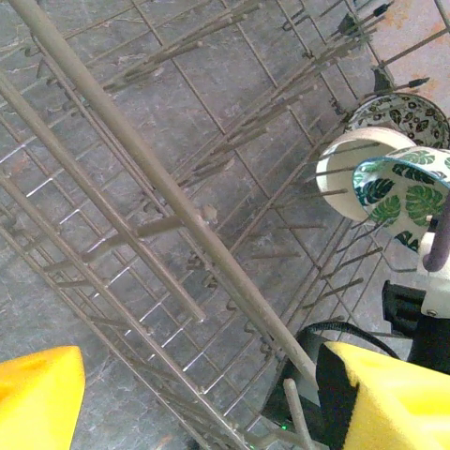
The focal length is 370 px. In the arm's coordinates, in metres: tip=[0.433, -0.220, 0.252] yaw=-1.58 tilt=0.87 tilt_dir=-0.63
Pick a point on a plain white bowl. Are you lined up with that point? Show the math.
Plain white bowl: at (372, 141)
Going straight down, the gripper lands at: (31, 328)
Error right in the picture ≈ 0.276 m
Error up in the picture ≈ 0.173 m
Picture right, in the arm's axes = (cos(yaw), sin(yaw)) = (cos(-1.58), sin(-1.58)) = (-0.009, -1.000)
Picture up, in the arm's axes = (-sin(yaw), cos(yaw)) = (1.000, -0.009)
Move = error right × picture right + error up × picture up = 0.276 × (-0.009, -1.000) + 0.173 × (1.000, -0.009) = (0.171, -0.278) m
Target = tip + move = (0.433, -0.220) + (0.171, -0.278) = (0.604, -0.498) m
Distance to move = √(0.171² + (-0.278)²) = 0.326 m
Lined up (within 0.02 m)? 0.326 ≥ 0.02, so no
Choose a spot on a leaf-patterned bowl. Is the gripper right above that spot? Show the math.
Leaf-patterned bowl: at (401, 187)
Going straight down, the gripper lands at: (31, 328)
Error right in the picture ≈ 0.286 m
Error up in the picture ≈ 0.122 m
Picture right, in the arm's axes = (cos(yaw), sin(yaw)) = (cos(-1.58), sin(-1.58)) = (-0.009, -1.000)
Picture up, in the arm's axes = (-sin(yaw), cos(yaw)) = (1.000, -0.009)
Move = error right × picture right + error up × picture up = 0.286 × (-0.009, -1.000) + 0.122 × (1.000, -0.009) = (0.119, -0.287) m
Target = tip + move = (0.433, -0.220) + (0.119, -0.287) = (0.552, -0.507) m
Distance to move = √(0.119² + (-0.287)²) = 0.311 m
Lined up (within 0.02 m)? 0.311 ≥ 0.02, so no
